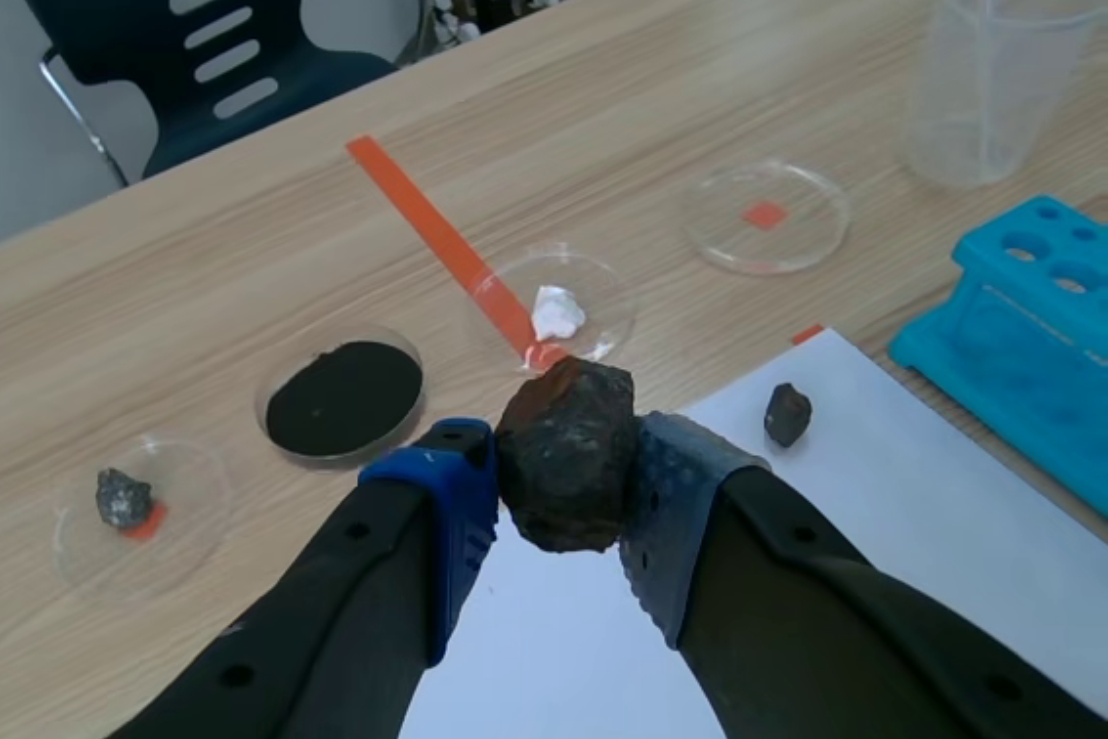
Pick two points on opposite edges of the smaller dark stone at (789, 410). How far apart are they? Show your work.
True size ≈ 2.2 cm
Edge pixels: (770, 435), (802, 395)
Apparent size = √((802 − 770)² + (435 − 395)²) = 51 px
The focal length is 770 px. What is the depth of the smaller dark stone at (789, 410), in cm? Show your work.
Depth = focal length × true size / apparent size = 770 × 2.2 / 51 = 33.2 cm
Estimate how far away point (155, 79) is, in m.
1.04
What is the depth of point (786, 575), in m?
0.10
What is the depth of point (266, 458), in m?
0.38
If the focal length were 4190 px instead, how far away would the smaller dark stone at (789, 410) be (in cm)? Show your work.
Depth = focal length × true size / apparent size = 4190 × 2.2 / 51 = 180.7 cm
